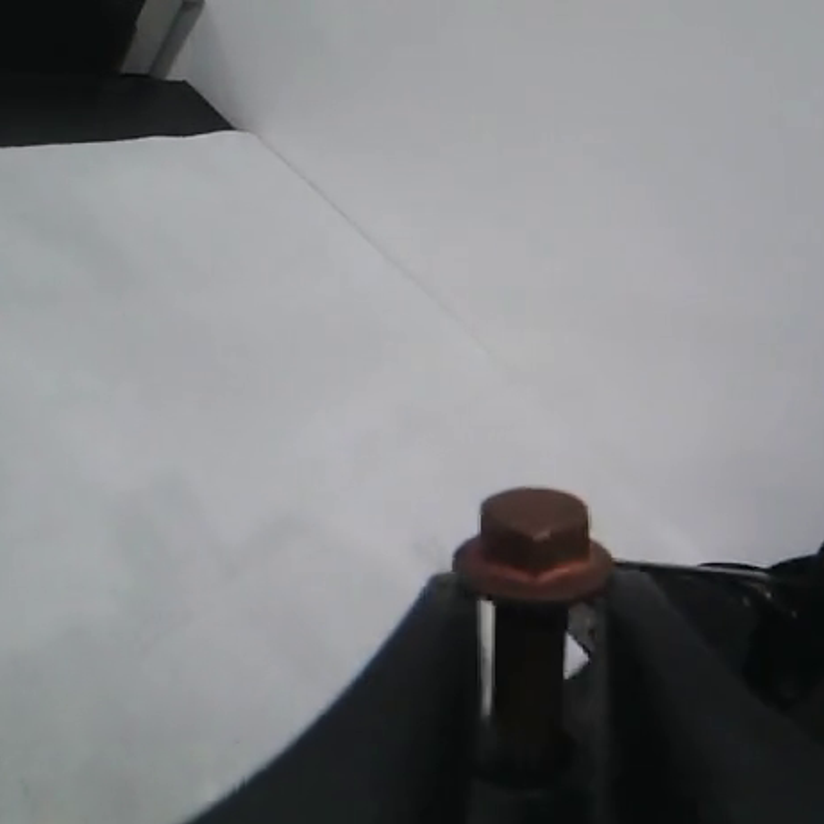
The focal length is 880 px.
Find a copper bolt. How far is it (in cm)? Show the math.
Position in the image: (531, 537)
Edges: (491, 726), (551, 491)
Span in pixels = √((551 - 491)² + (726 - 491)²) = 243 px
Physical span ≈ 3.0 cm
Distance from the camera = focal length × physical span / span in pixels = 880 × 3.0 / 243 = 10.9 cm
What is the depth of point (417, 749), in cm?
7.6
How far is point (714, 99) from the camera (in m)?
0.564
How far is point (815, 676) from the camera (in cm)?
17.8
